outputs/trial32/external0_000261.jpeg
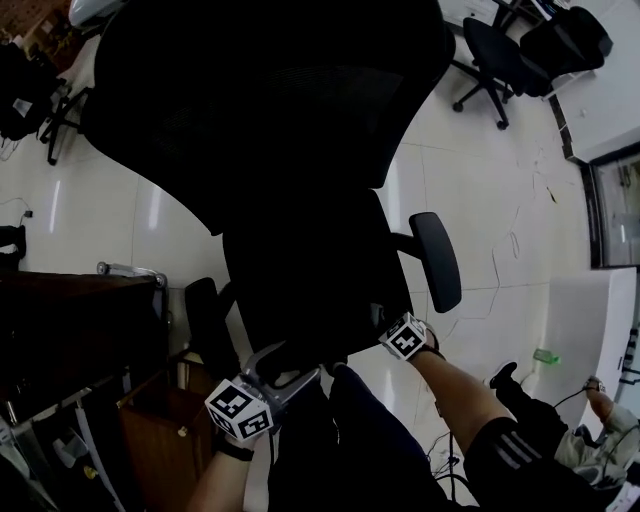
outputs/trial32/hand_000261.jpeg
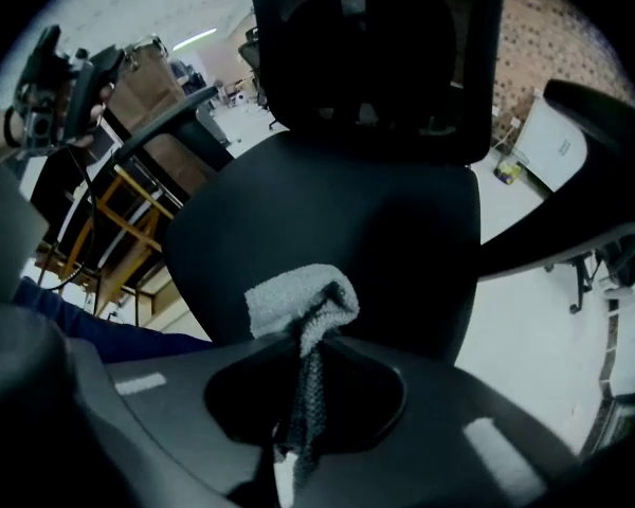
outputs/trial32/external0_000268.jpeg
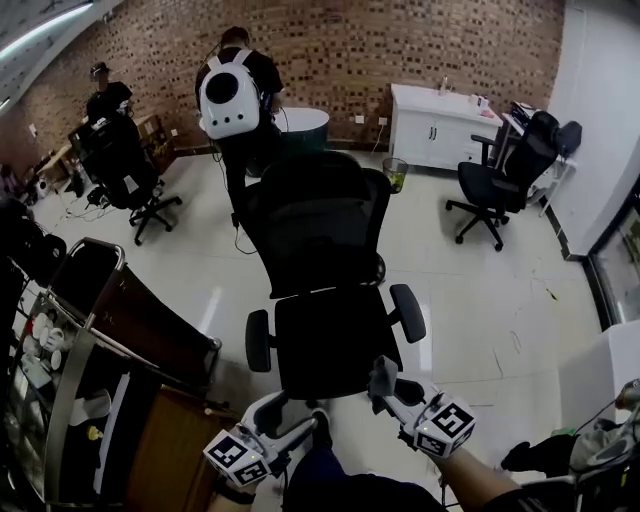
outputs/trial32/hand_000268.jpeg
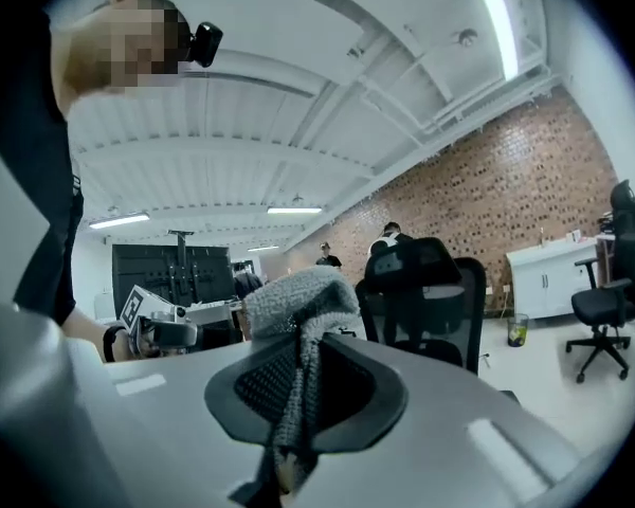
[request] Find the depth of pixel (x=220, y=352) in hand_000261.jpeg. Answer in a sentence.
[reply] As far as I can tell, pixel (x=220, y=352) in hand_000261.jpeg is 7.1 centimeters from the camera.
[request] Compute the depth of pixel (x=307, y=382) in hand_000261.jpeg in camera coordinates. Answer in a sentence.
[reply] Pixel (x=307, y=382) in hand_000261.jpeg lies at roughly 9.0 centimeters from the camera.
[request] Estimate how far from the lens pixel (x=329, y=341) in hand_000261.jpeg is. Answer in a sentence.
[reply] Measured from the camera, pixel (x=329, y=341) in hand_000261.jpeg is 9.6 centimeters away.
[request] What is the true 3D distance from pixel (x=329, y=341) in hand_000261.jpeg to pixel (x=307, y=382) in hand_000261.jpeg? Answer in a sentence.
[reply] The distance from pixel (x=329, y=341) in hand_000261.jpeg to pixel (x=307, y=382) in hand_000261.jpeg is 3.3 centimeters.
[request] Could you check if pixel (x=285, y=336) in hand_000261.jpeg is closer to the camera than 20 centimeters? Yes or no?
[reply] Yes.
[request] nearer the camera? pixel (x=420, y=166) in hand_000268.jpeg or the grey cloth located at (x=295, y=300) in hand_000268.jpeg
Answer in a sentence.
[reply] Weighing pixel (x=420, y=166) in hand_000268.jpeg against the grey cloth located at (x=295, y=300) in hand_000268.jpeg for camera distance, the nearer is the grey cloth located at (x=295, y=300) in hand_000268.jpeg.
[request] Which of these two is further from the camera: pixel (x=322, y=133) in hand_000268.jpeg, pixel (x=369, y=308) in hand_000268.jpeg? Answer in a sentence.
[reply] Between pixel (x=322, y=133) in hand_000268.jpeg and pixel (x=369, y=308) in hand_000268.jpeg, the more distant from the lens is pixel (x=322, y=133) in hand_000268.jpeg.
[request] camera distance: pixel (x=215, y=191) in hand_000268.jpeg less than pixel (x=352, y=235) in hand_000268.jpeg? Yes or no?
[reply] Yes.
